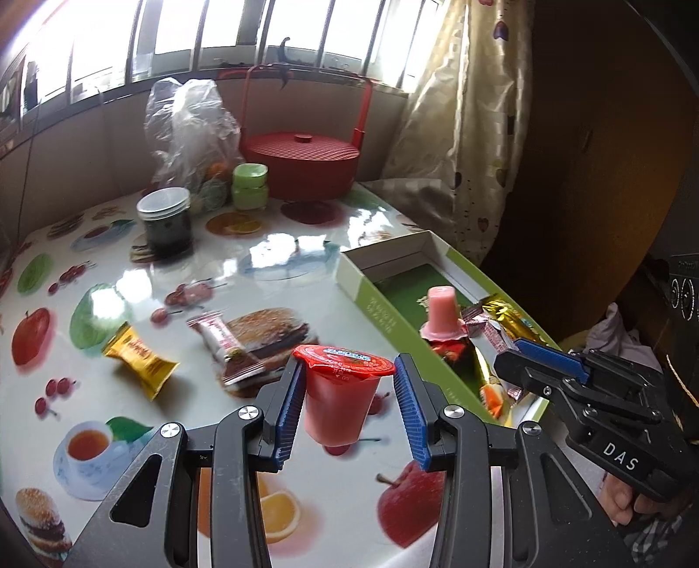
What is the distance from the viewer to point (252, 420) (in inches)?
2.87

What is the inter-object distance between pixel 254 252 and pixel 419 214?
48.2 centimetres

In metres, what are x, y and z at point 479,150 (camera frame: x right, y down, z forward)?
(0.343, -0.373, 0.566)

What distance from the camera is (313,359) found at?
107 millimetres

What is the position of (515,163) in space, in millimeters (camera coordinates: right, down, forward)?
(450, -348, 554)

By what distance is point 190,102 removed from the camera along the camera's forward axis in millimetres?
260

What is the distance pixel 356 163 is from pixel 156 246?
14.02 inches

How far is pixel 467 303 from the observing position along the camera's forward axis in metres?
0.302

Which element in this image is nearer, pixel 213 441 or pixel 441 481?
pixel 213 441

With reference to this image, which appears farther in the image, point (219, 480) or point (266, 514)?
point (266, 514)

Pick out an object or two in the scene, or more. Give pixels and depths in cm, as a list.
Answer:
- curtain (463, 130): 54.2 cm
- silver lid (164, 199): 25.2 cm
- green pot (250, 185): 33.3 cm
- red lidded basket (302, 163): 37.0 cm
- yellow packet (140, 361): 15.6 cm
- pink jelly cup (339, 398): 10.3 cm

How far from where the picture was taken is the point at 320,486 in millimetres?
146

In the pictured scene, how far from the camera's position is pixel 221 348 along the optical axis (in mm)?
185

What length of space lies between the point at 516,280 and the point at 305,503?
3.308ft

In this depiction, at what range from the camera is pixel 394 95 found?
60.5cm

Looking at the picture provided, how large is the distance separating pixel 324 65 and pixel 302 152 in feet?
1.069

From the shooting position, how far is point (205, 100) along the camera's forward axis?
0.278 meters

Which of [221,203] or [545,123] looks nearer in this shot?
[221,203]
